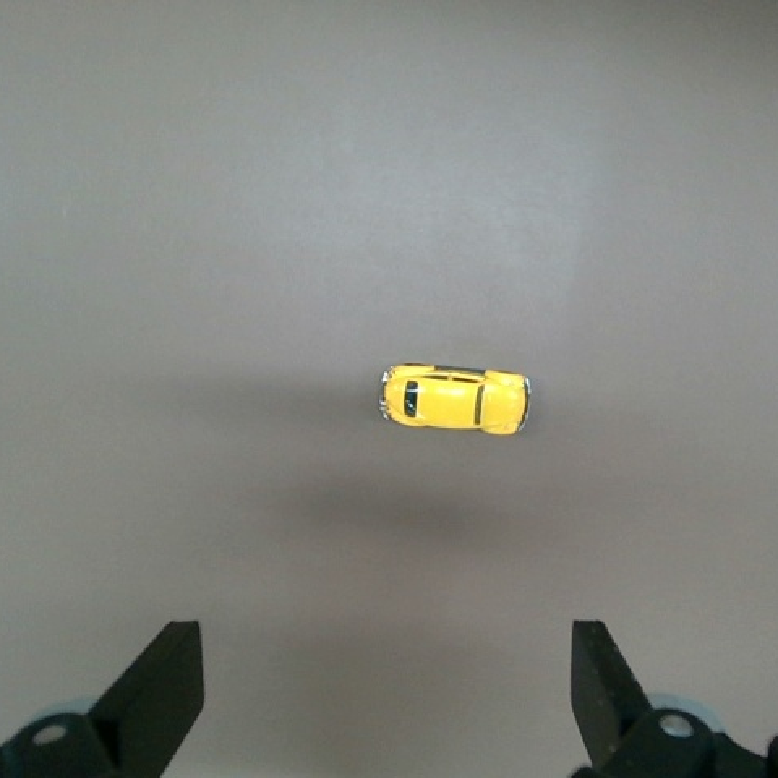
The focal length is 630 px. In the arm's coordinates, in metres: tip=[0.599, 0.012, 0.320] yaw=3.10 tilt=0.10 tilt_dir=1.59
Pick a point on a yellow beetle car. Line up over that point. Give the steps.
Yellow beetle car: at (420, 396)
Spot straight below the gripper: (410, 407)
Error right in the image ≈ 0.008 m
Error up in the image ≈ 0.008 m
Image right, in the arm's axes = (cos(yaw), sin(yaw)) = (cos(3.10), sin(3.10)) = (-0.999, 0.042)
Image up, in the arm's axes = (-sin(yaw), cos(yaw)) = (-0.042, -0.999)
Move = error right × image right + error up × image up = 0.008 × (-0.999, 0.042) + 0.008 × (-0.042, -0.999) = (-0.008, -0.008) m
Target = tip + move = (0.599, 0.012) + (-0.008, -0.008) = (0.591, 0.004) m
Length of the move = √((-0.008)² + (-0.008)²) = 0.011 m
Lined up before moving (within 0.02 m)? 0.011 < 0.02, so yes
